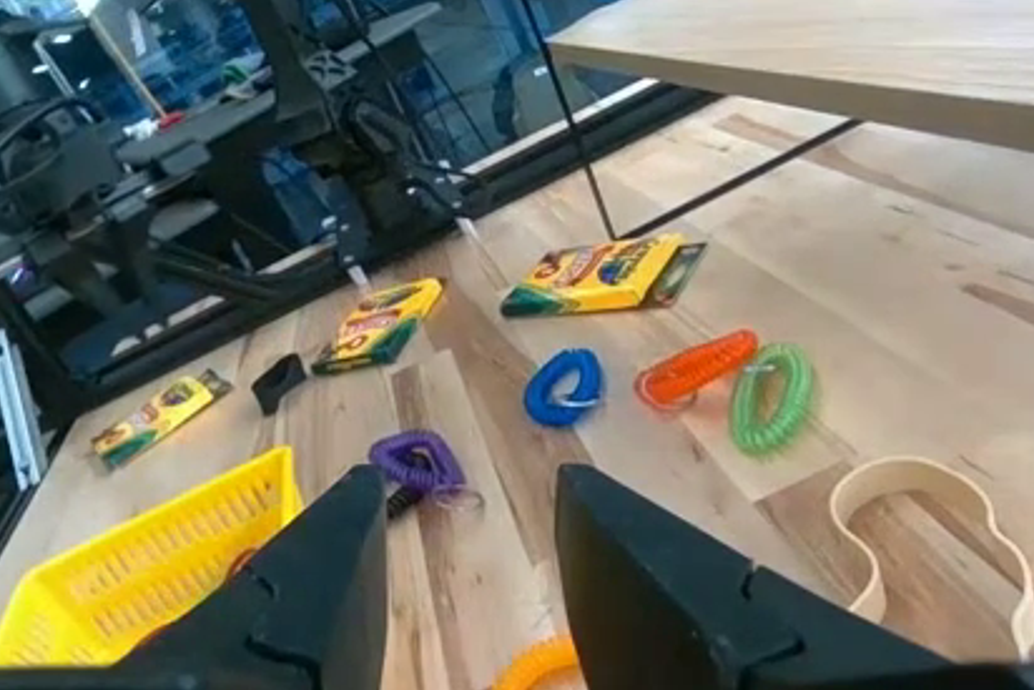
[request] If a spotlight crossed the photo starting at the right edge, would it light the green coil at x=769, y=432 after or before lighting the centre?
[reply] before
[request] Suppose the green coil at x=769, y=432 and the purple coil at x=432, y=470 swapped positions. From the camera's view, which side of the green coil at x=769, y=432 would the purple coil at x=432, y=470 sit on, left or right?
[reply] right
